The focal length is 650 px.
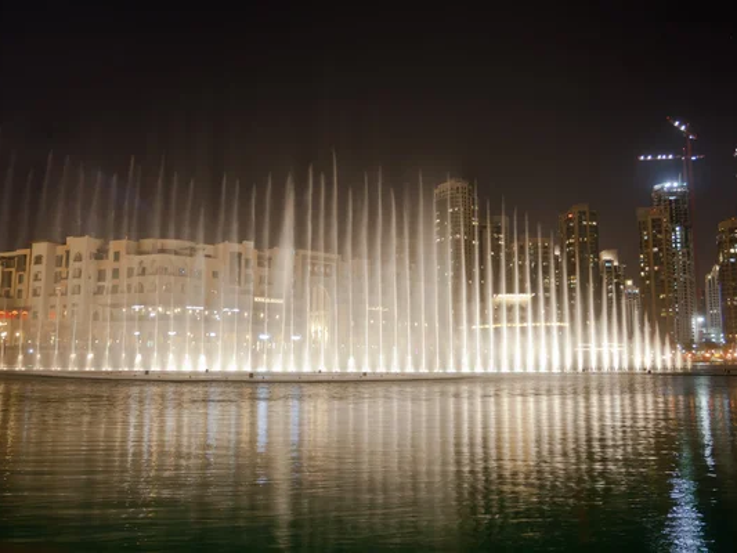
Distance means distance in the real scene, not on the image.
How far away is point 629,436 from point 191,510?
1135 centimetres

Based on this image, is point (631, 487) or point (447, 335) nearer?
point (631, 487)

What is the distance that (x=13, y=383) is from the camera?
38.3 m

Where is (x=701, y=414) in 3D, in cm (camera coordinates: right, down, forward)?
(1113, 460, 2160)

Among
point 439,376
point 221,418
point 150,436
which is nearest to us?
point 150,436

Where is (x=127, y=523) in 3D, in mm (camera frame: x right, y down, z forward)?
(-2902, 2980, 7857)

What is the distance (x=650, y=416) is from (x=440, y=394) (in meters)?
10.6

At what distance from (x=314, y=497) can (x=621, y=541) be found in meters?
4.08

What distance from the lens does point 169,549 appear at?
6.91 meters

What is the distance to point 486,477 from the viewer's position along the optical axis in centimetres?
1054

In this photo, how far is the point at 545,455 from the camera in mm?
12723

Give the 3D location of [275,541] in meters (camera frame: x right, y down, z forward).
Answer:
(-1.02, 2.93, 7.19)

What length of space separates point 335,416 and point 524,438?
21.9 ft

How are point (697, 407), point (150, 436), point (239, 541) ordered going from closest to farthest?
point (239, 541)
point (150, 436)
point (697, 407)

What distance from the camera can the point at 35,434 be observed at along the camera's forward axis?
1564 centimetres

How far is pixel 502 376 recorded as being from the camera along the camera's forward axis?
47.9 m

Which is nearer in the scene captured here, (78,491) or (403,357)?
(78,491)

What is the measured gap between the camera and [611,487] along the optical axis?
390 inches

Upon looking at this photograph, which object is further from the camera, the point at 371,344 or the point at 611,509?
the point at 371,344

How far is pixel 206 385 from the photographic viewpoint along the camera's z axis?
122 feet

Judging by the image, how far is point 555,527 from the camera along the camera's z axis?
7744 mm

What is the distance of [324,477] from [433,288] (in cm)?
5444

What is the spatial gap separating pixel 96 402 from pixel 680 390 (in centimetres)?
2885
